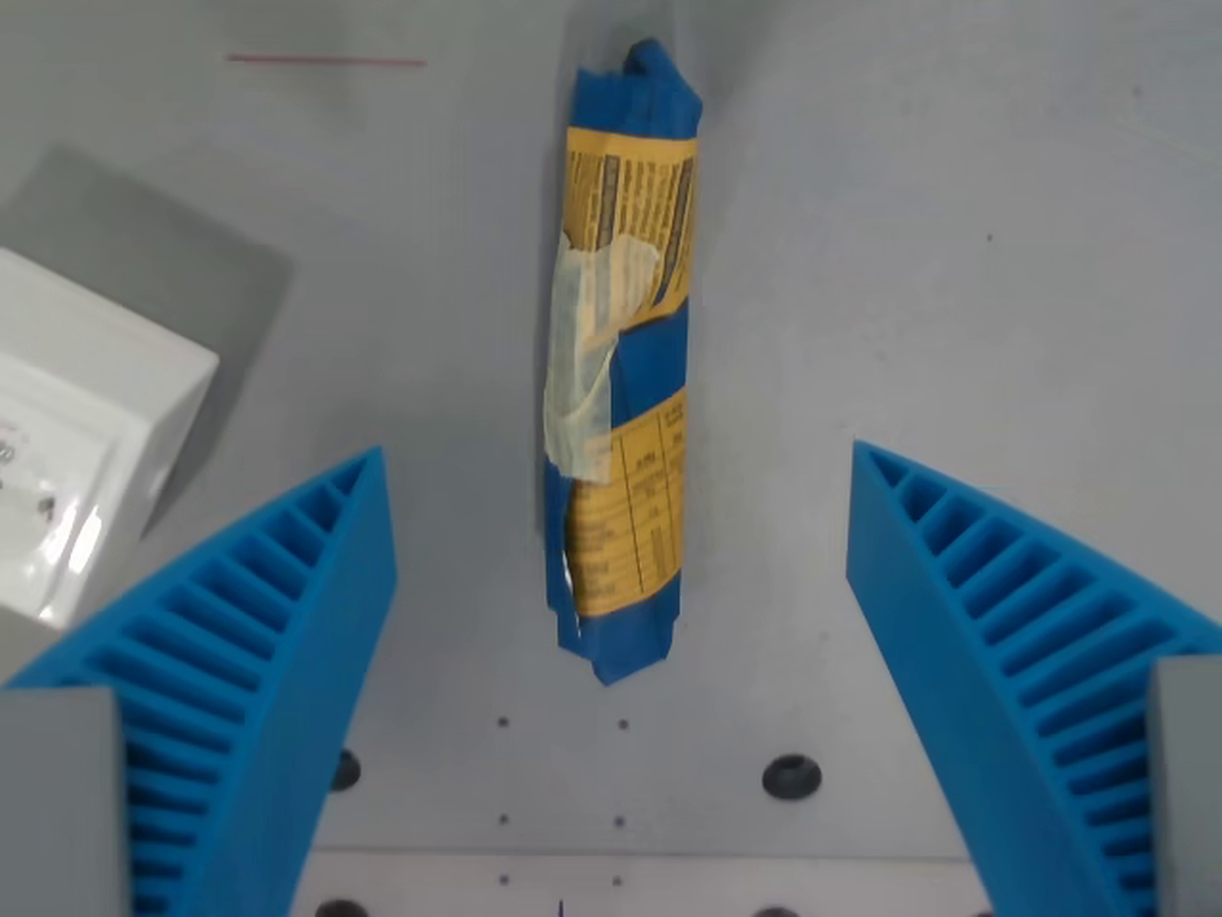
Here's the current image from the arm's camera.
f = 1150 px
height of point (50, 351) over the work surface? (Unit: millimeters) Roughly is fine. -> 35 mm
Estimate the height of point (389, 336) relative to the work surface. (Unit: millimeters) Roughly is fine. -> 0 mm
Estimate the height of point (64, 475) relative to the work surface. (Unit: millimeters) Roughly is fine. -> 51 mm
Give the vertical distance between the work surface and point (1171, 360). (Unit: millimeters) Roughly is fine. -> 0 mm
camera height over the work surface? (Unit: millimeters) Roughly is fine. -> 285 mm
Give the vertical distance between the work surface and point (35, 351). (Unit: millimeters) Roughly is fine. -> 38 mm
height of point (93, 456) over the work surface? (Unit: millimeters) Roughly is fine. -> 51 mm
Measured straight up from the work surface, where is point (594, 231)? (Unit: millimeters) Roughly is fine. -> 33 mm
